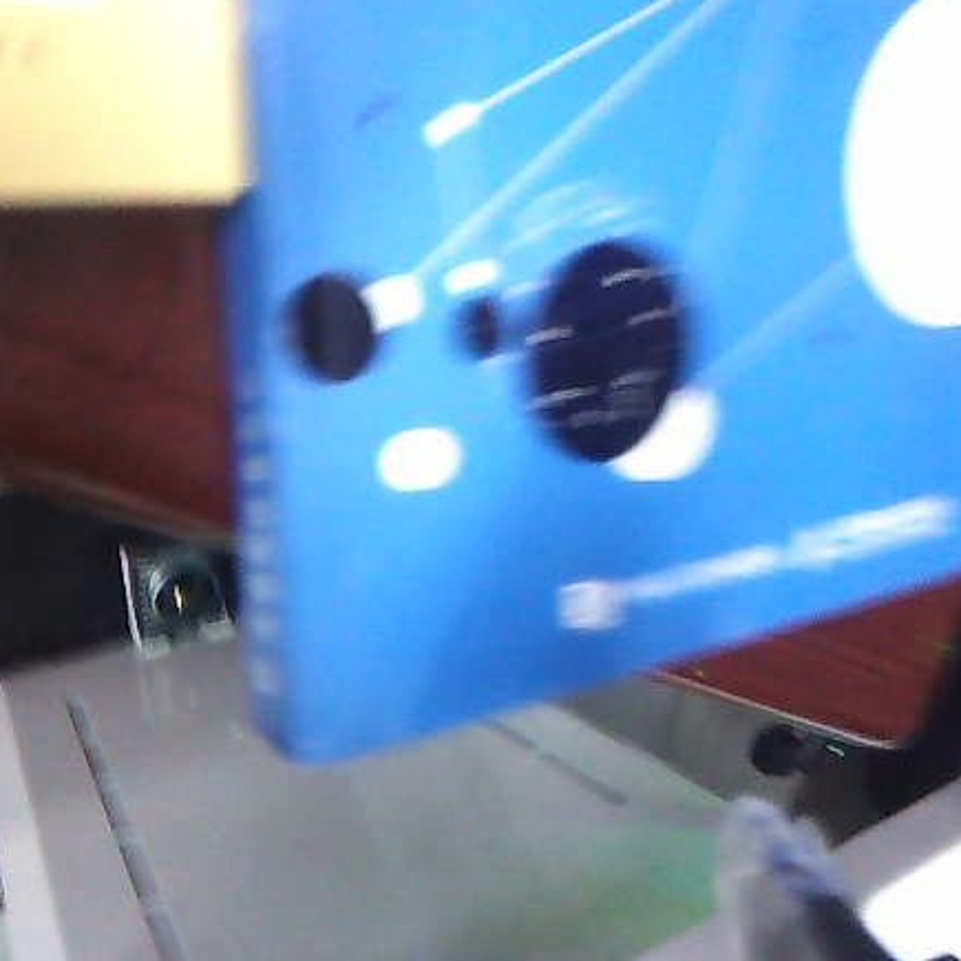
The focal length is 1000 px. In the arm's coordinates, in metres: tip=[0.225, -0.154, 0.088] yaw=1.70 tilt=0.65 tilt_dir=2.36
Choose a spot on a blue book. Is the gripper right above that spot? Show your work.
Blue book: pixel (659, 299)
Going straight down, the gripper lands at: (240, 708)
Error right in the image ≈ 0.058 m
Error up in the image ≈ 0.052 m
Image right, in the arm's axes = (cos(yaw), sin(yaw)) = (cos(1.70), sin(1.70)) = (-0.129, 0.992)
Image up, in the arm's axes = (-sin(yaw), cos(yaw)) = (-0.992, -0.129)
Move = error right * image right + error up * image up = 0.058 * (-0.129, 0.992) + 0.052 * (-0.992, -0.129) = (-0.059, 0.051) m
Target = tip + move = (0.225, -0.154) + (-0.059, 0.051) = (0.166, -0.103) m
Length of the move = sqrt((-0.059)^2 + 0.051^2) = 0.078 m
Lined up (within 0.02 m)? 0.078 >= 0.02, so no
